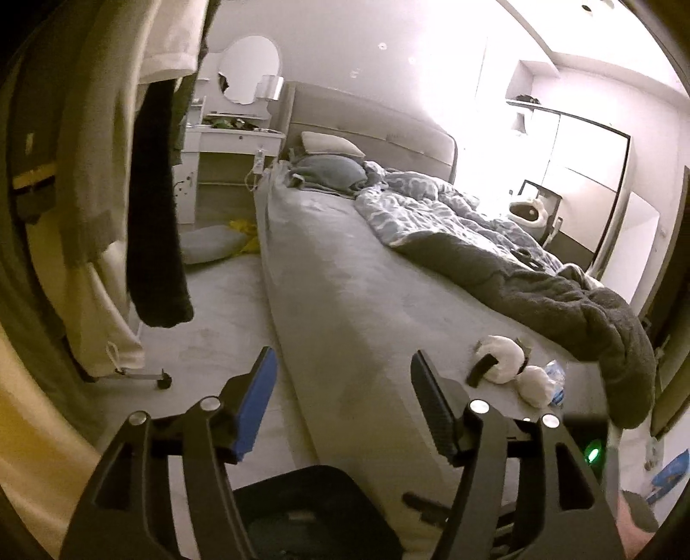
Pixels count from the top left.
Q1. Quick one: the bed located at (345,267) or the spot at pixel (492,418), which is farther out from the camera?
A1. the bed located at (345,267)

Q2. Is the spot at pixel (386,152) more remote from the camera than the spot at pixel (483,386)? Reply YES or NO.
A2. YES

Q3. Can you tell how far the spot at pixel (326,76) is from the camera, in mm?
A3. about 1432 mm

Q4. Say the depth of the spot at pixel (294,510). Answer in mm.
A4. about 252 mm

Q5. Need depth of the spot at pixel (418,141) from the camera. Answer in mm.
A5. about 1802 mm

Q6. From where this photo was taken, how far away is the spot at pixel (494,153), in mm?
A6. about 2199 mm

